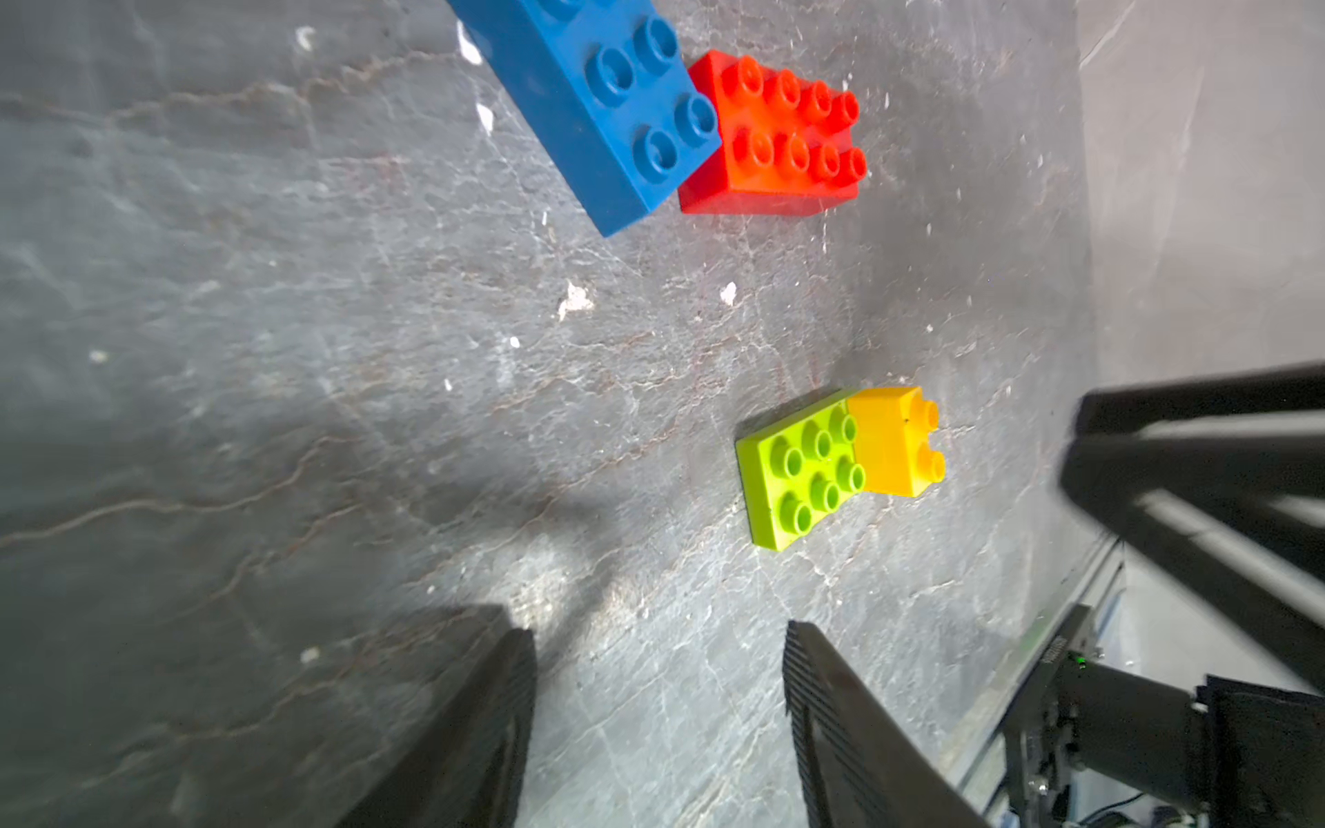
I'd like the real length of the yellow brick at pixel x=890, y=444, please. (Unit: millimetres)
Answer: 33 millimetres
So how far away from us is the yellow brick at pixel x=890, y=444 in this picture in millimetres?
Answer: 151 millimetres
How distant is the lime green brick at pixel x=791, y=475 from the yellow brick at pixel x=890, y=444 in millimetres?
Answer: 42 millimetres
